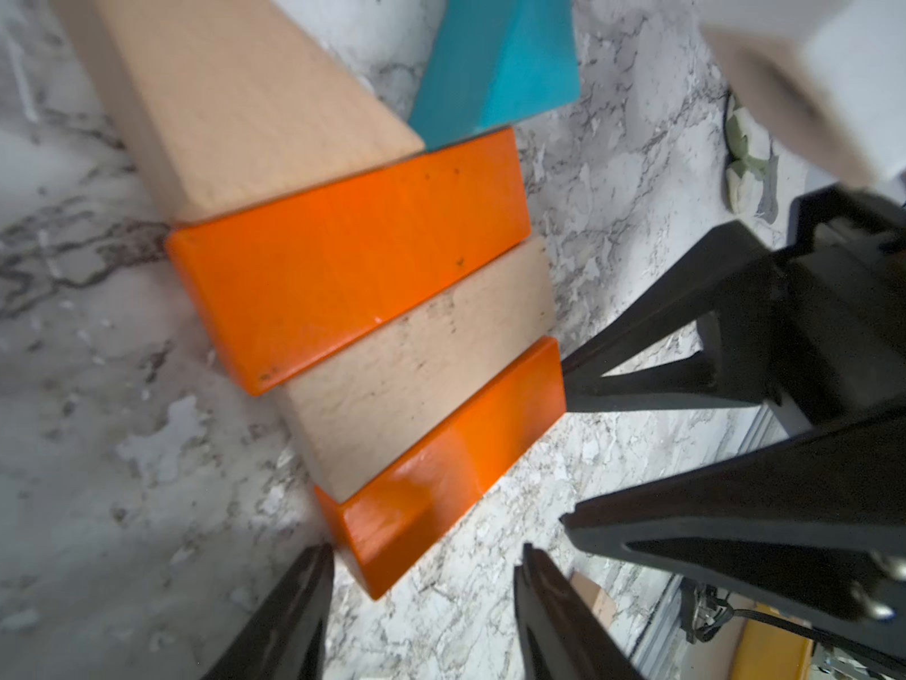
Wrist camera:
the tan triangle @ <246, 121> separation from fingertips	3.7 in
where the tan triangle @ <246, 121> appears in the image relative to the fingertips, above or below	above
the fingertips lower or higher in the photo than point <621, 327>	lower
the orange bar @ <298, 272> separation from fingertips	2.8 in
